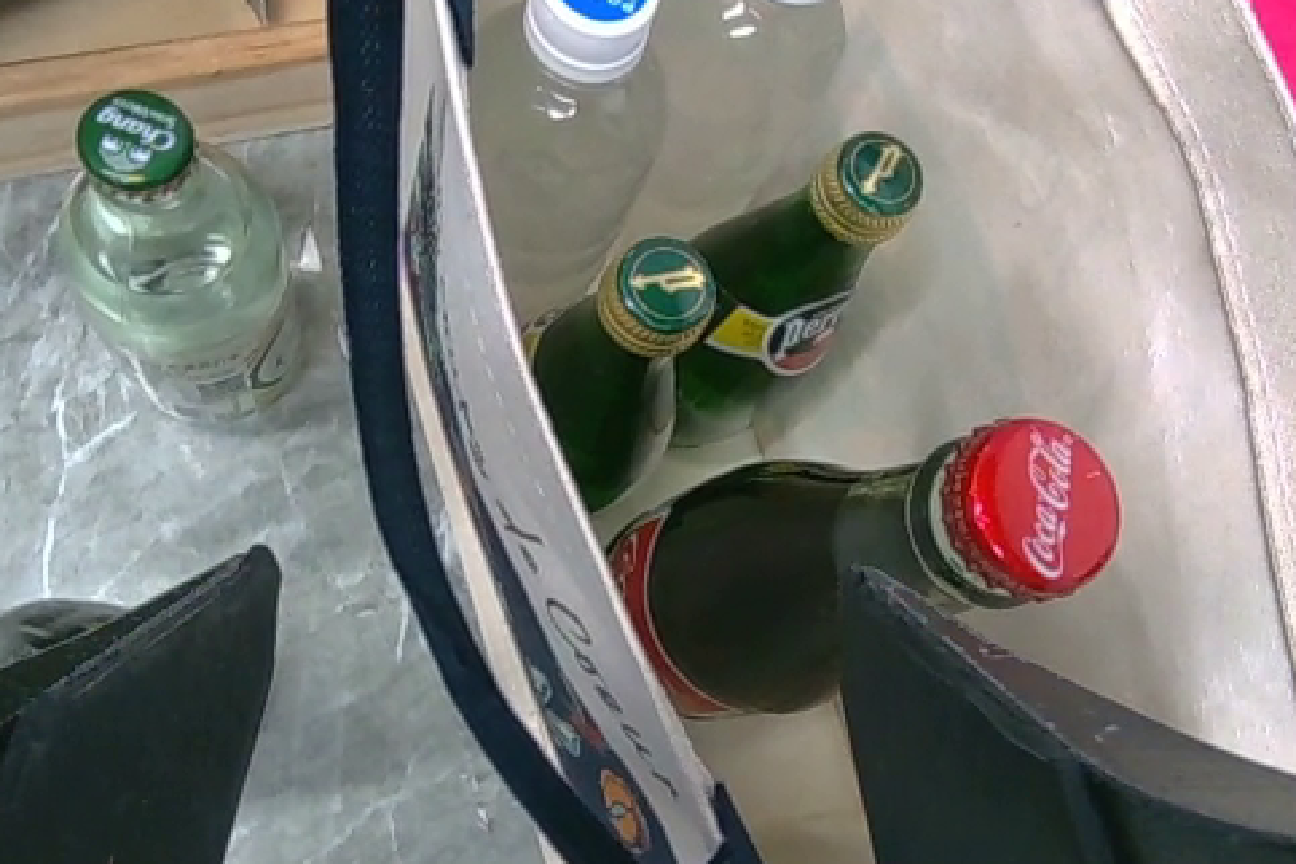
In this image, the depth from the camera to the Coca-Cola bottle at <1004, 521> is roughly 153 mm.
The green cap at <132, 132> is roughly 27 mm across.
